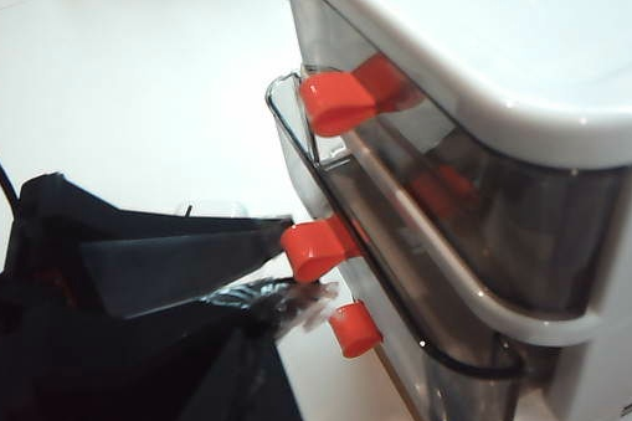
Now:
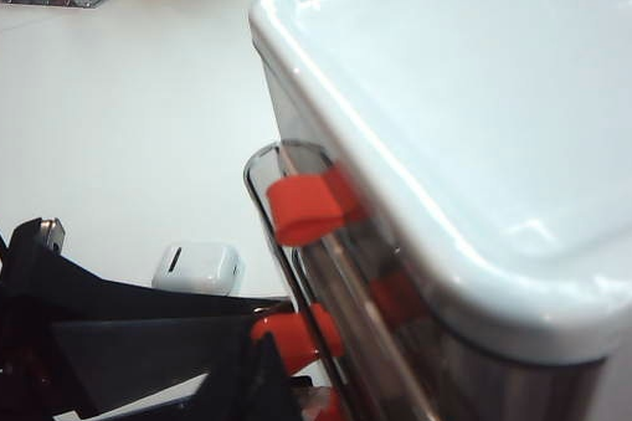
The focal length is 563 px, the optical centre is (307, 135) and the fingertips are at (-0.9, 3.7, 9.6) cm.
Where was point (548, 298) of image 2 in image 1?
[580, 109]
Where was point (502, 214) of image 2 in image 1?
[525, 59]
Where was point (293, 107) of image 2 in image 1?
[321, 8]
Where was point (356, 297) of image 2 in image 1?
[386, 190]
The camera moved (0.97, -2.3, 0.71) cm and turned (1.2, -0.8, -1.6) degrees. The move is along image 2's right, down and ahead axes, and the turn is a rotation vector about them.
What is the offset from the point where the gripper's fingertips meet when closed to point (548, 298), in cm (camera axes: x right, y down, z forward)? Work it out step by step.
Same point in image 1: (580, 109)
Lens distortion: small
Without the rotation = (580, 109) rotated by (-1.2, 0.8, 1.6) degrees = (590, 128)
Parallax in y = 128 - 298 = -170 px
Pixels from centre = 128 - 135 = -7 px
Depth = (focal length * move down - pixels from centre * move ahead) / parallax = (563 * (-2.3) - (-7) * 0.71) / (-170) = (-1294.9 - (-4.97)) / (-170) = -1289.93 / (-170) = 7.6 cm
Right of the camera = (x - centre x) * depth / focal length = (548 - 307) * 7.6 / 563 = 3.3 cm
Down from the camera = (y - centre y) * depth / focal length = (298 - 135) * 7.6 / 563 = 2.2 cm
Offset = (right, down, depth) - fingertips = (3.3, 2.2, 7.6) - (-0.9, 3.7, 9.6) = (4.2, -1.5, -2.0) cm
Is that point where the fingertips would close? no
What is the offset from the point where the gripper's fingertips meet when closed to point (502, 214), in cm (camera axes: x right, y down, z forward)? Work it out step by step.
Same point in image 1: (525, 59)
Lens distortion: small
Without the rotation = (525, 59) rotated by (-1.2, 0.8, 1.6) degrees = (535, 77)
Parallax in y = 77 - 214 = -137 px
Pixels from centre = 77 - 135 = -58 px
Depth = (focal length * move down - pixels from centre * move ahead) / parallax = (563 * (-2.3) - (-58) * 0.71) / (-137) = (-1294.9 - (-41.18)) / (-137) = -1253.72 / (-137) = 9.2 cm
Right of the camera = (x - centre x) * depth / focal length = (502 - 307) * 9.2 / 563 = 3.2 cm
Down from the camera = (y - centre y) * depth / focal length = (214 - 135) * 9.2 / 563 = 1.3 cm
Offset = (right, down, depth) - fingertips = (3.2, 1.3, 9.2) - (-0.9, 3.7, 9.6) = (4.1, -2.4, -0.4) cm
Is that point where the fingertips would close? no
